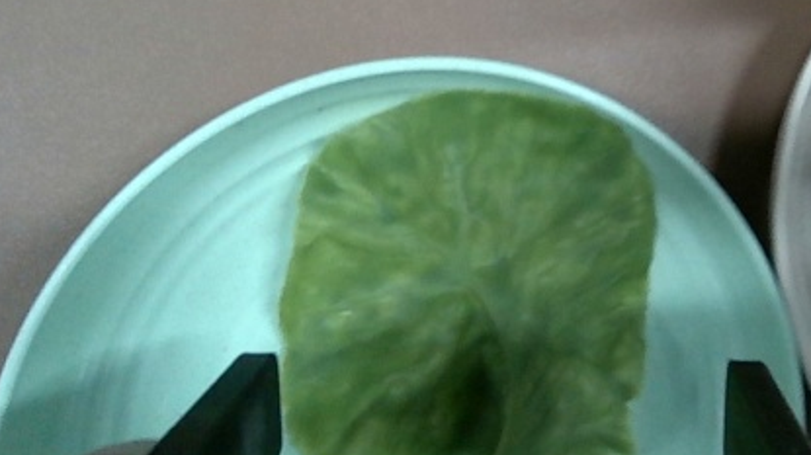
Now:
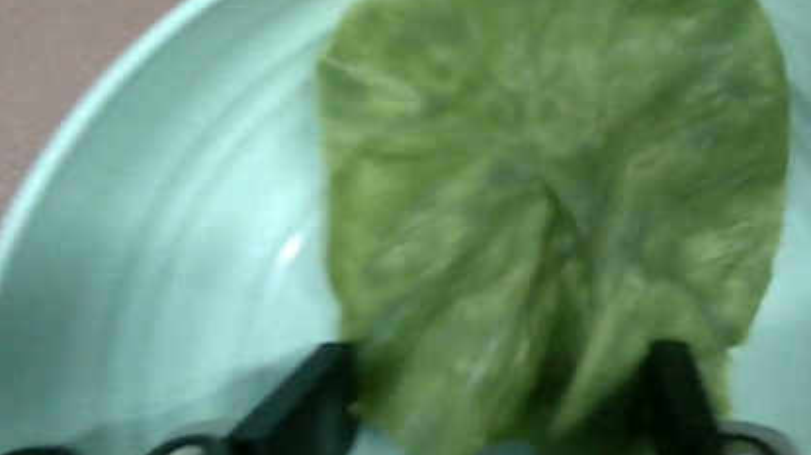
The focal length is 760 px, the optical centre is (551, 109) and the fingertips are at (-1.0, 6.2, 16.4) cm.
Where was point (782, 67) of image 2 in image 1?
[651, 198]
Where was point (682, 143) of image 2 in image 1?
[574, 256]
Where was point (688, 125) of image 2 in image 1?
[579, 242]
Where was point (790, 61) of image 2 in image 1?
[656, 194]
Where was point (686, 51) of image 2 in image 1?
[579, 185]
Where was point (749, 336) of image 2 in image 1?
[639, 391]
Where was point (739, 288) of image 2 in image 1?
[624, 356]
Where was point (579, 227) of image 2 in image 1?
[494, 320]
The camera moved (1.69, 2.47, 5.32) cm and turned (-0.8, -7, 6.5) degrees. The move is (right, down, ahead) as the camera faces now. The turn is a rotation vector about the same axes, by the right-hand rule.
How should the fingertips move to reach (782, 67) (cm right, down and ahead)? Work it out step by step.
In image 1: (651, 198)
Lens distortion: small
Without the rotation = (651, 198) rotated by (0.8, 7, -6.5) degrees = (756, 172)
Parallax in y = 172 - 67 = 105 px
Pixels from centre = 172 - 109 = 63 px
Depth = (focal length * move down - pixels from centre * move ahead) / parallax = (760 * 2.47 - 63 * 5.32) / 105 = (1877.2 - 335.16) / 105 = 1542.04 / 105 = 14.7 cm
Right of the camera = (x - centre x) * depth / focal length = (782 - 551) * 14.7 / 760 = 4.5 cm
Down from the camera = (y - centre y) * depth / focal length = (67 - 109) * 14.7 / 760 = -0.8 cm
Offset = (right, down, depth) - fingertips = (4.5, -0.8, 14.7) - (-1.0, 6.2, 16.4) = (5.5, -7.0, -1.7) cm
Is that point where the fingertips would close? no
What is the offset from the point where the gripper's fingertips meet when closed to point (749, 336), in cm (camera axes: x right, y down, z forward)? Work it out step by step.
In image 1: (639, 391)
Lens distortion: small
Without the rotation = (639, 391) rotated by (0.8, 7, -6.5) degrees = (766, 368)
Parallax in y = 368 - 336 = 32 px
Pixels from centre = 368 - 109 = 259 px
Depth = (focal length * move down - pixels from centre * move ahead) / parallax = (760 * 2.47 - 259 * 5.32) / 32 = (1877.2 - 1377.88) / 32 = 499.32 / 32 = 15.6 cm
Right of the camera = (x - centre x) * depth / focal length = (749 - 551) * 15.6 / 760 = 4.1 cm
Down from the camera = (y - centre y) * depth / focal length = (336 - 109) * 15.6 / 760 = 4.7 cm
Offset = (right, down, depth) - fingertips = (4.1, 4.7, 15.6) - (-1.0, 6.2, 16.4) = (5.1, -1.5, -0.8) cm
Is that point where the fingertips would close? no
